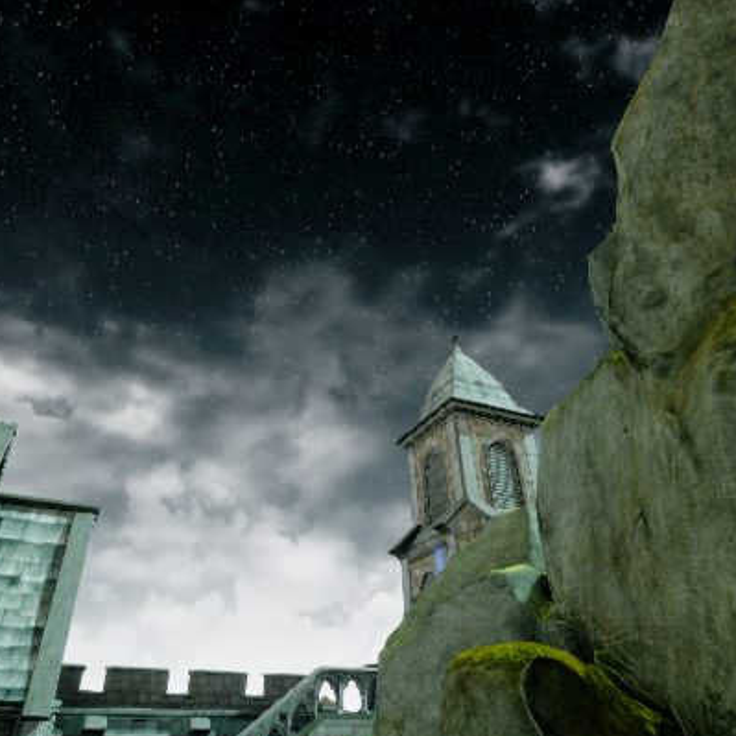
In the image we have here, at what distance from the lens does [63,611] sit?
18.1 m

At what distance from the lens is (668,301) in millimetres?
4473

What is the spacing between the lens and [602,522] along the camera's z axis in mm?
4953

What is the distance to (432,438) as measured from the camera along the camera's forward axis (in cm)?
3160

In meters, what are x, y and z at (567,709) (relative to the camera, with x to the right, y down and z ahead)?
(1.14, 1.94, 3.63)

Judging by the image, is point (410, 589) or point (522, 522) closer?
point (522, 522)

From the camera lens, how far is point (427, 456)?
31684mm

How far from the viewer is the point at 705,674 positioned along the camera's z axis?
3.43 metres

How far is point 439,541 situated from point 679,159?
24.7 meters

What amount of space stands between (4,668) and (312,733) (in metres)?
9.38

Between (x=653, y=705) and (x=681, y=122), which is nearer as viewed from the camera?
(x=653, y=705)

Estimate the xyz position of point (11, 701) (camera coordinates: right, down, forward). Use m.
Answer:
(-9.36, 8.66, 15.84)

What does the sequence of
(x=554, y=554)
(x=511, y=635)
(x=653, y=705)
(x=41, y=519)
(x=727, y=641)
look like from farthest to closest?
(x=41, y=519) → (x=511, y=635) → (x=554, y=554) → (x=653, y=705) → (x=727, y=641)

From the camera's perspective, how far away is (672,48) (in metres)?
4.74

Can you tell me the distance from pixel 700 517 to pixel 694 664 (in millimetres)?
804

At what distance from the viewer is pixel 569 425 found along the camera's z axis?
5.95 metres

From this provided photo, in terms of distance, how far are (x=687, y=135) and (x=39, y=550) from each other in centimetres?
2145

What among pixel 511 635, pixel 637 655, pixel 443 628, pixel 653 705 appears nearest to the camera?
pixel 653 705

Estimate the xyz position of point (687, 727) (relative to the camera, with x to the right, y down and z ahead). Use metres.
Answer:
(1.74, 1.95, 3.50)

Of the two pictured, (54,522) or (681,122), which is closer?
(681,122)

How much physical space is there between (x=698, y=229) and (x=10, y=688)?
1922 cm

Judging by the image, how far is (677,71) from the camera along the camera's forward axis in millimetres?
4648

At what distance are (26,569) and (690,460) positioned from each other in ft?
67.7
